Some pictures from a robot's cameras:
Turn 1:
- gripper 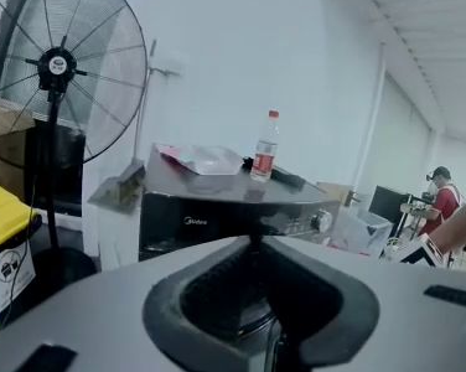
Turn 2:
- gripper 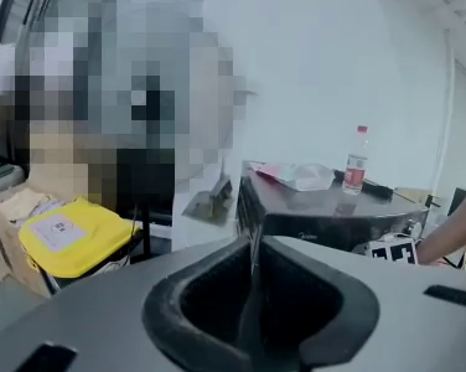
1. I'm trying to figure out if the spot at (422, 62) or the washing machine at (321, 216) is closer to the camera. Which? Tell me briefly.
The washing machine at (321, 216) is closer.
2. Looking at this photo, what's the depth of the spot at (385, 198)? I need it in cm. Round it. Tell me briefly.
About 52 cm.
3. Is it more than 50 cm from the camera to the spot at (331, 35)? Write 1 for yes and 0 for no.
1
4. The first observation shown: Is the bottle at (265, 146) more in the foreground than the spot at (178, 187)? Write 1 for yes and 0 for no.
0
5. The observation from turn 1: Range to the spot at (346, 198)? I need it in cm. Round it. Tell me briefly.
About 172 cm.
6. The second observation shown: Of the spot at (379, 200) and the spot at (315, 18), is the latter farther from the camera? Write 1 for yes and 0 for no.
1
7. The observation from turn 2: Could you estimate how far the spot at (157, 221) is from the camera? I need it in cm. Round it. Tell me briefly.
About 166 cm.
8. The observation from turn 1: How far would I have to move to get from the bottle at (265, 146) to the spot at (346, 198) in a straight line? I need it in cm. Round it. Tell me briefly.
The distance is about 159 cm.
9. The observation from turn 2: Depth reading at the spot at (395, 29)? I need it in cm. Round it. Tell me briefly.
It's about 78 cm away.
